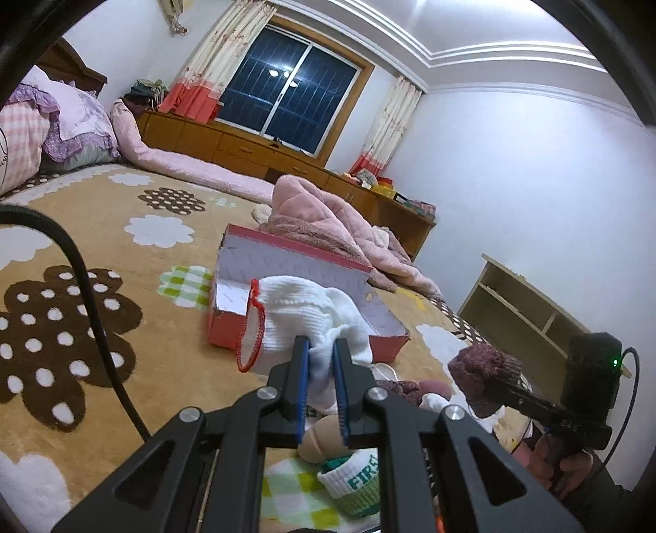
real distance the surface at (404, 245) to the surface at (363, 372): 2.41 meters
nearest to cam (the surface at (471, 206)|the surface at (324, 100)): the surface at (471, 206)
the surface at (467, 146) observed depth: 1.78 meters
closest to lens, the surface at (404, 245) or the surface at (256, 322): the surface at (256, 322)
the surface at (363, 372) depth value: 0.09 meters
